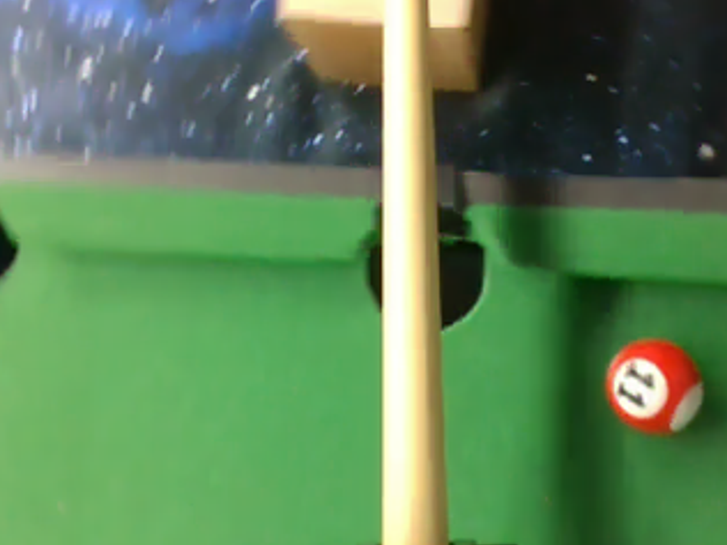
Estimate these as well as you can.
Input: Relative to the ball, is steering to the right a move toward or away from it?
Output: toward
Input: Compared with the right side of the image, does the left side show more or less of the ball?
Output: less
